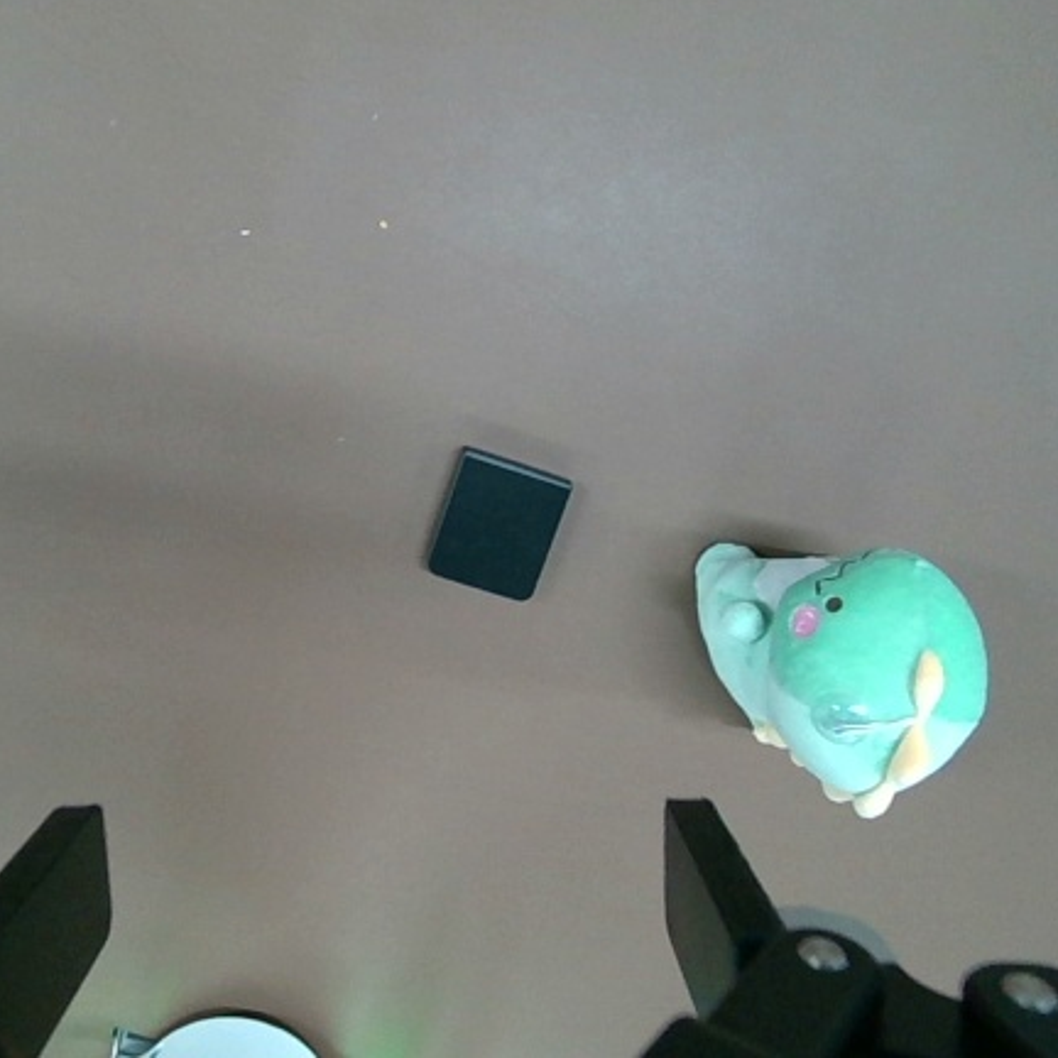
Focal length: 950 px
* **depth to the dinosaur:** 0.452 m
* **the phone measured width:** 0.074 m
